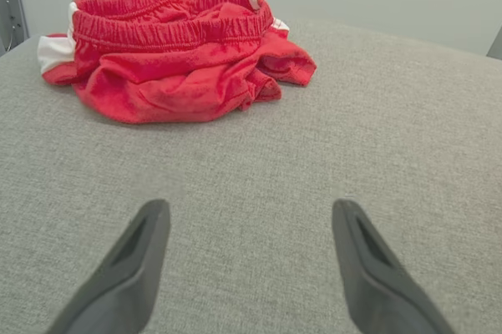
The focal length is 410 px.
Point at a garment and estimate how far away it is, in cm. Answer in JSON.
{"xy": [169, 54], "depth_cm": 27.5}
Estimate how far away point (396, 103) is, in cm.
33.8
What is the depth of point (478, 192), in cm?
27.0
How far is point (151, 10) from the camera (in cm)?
31.2
